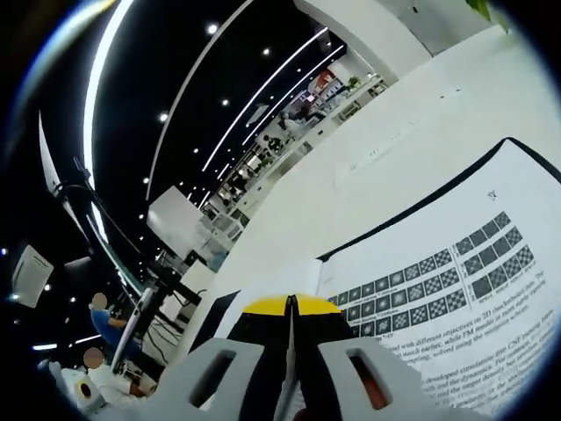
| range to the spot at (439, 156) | 5.0 inches |
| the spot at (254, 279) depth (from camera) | 11.0 inches |
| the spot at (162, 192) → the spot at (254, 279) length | 200.5 inches |
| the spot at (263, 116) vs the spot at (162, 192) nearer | the spot at (162, 192) |
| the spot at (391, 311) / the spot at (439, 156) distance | 6.1 inches |
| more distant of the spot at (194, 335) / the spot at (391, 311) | the spot at (194, 335) |
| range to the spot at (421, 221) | 3.9 inches |
